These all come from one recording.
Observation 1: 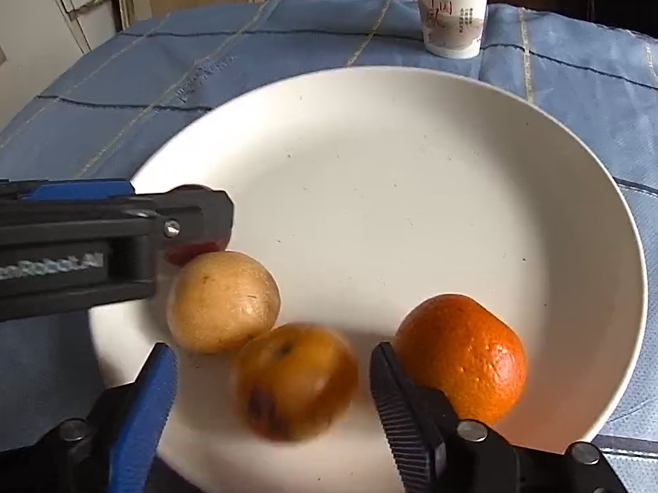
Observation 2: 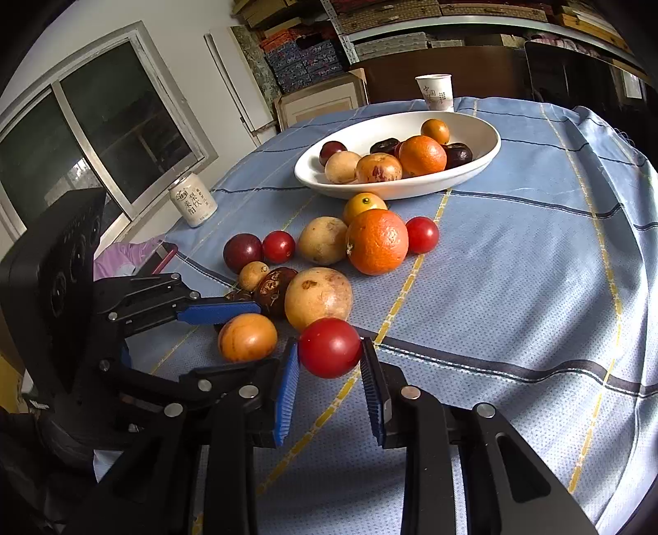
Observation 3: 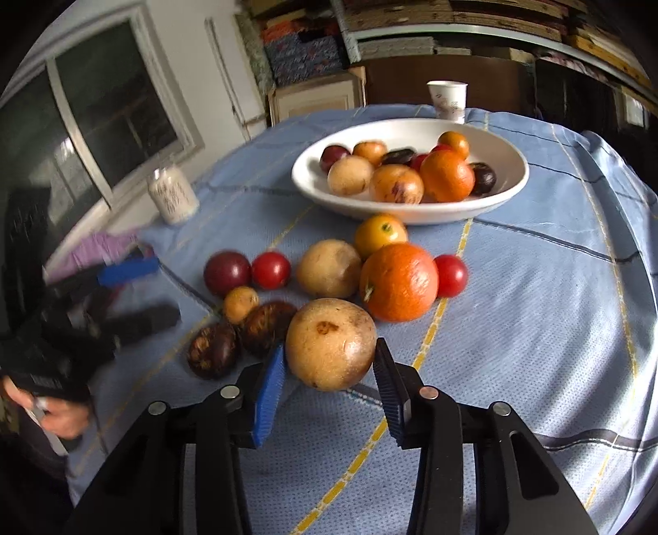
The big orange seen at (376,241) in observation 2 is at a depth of 155 millimetres.
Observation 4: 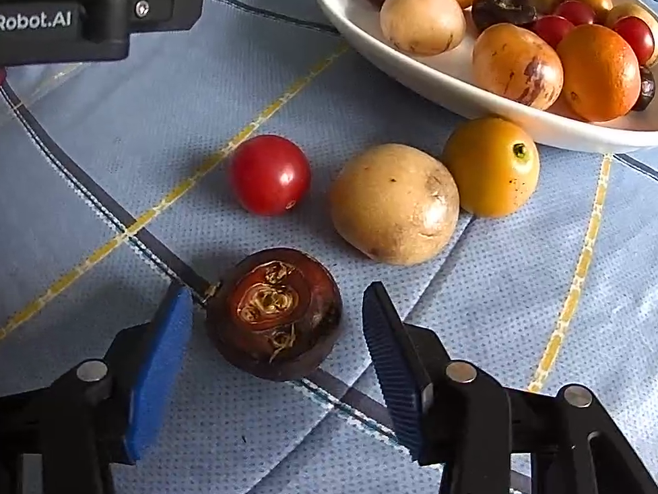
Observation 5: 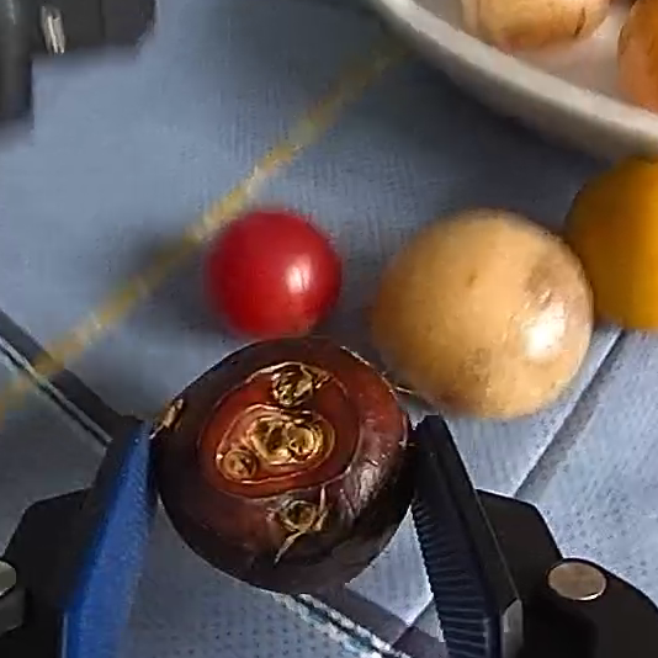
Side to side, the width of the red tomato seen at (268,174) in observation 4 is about 29 millimetres.
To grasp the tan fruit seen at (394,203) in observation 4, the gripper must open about 44 millimetres.
